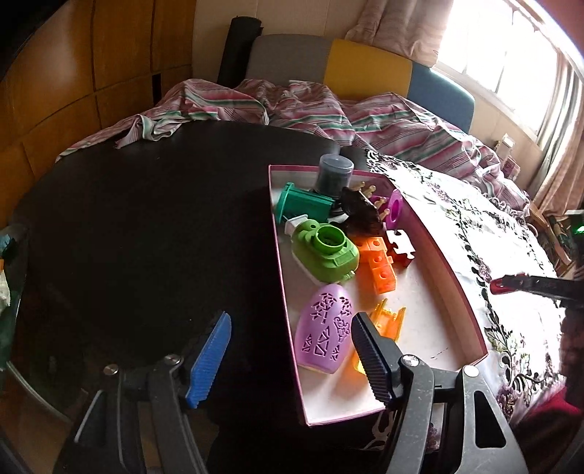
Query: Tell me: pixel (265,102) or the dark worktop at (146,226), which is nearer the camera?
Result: Pretty sure it's the dark worktop at (146,226).
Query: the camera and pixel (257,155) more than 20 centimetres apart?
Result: Yes.
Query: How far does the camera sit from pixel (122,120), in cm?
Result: The depth is 51.8 centimetres.
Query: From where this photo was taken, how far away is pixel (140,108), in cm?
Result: It's roughly 76.6 centimetres from the lens.
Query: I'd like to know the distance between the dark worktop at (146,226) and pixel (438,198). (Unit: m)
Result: Straight line: 0.529 metres.
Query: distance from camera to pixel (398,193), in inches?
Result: It's about 10.2 inches away.
